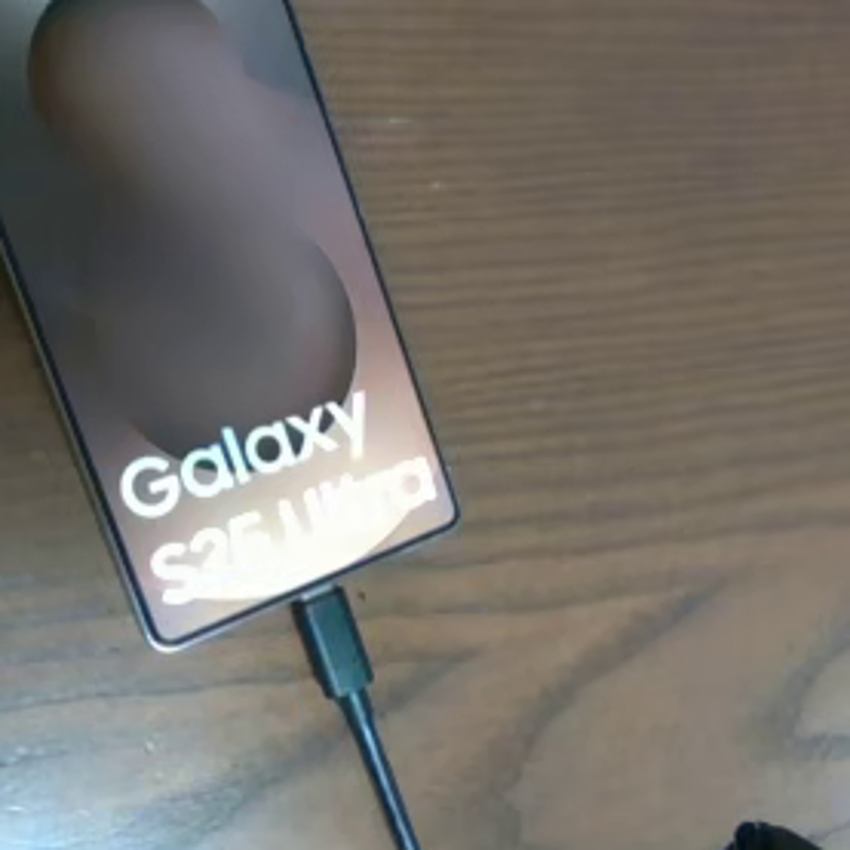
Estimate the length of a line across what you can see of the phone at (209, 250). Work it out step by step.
Physical size ≈ 7.6 cm
Edges: (28, 317), (354, 197)
Apparent size = √((354 − 28)² + (317 − 197)²) = 347 px
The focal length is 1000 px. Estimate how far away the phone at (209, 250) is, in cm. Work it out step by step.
Distance = focal length × physical size / apparent size = 1000 × 7.6 / 347 = 21.9 cm
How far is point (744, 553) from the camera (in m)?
0.28
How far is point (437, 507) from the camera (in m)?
0.23
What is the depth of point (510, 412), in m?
0.25
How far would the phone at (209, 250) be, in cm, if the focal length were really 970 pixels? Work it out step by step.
Distance = focal length × physical size / apparent size = 970 × 7.6 / 347 = 21.2 cm
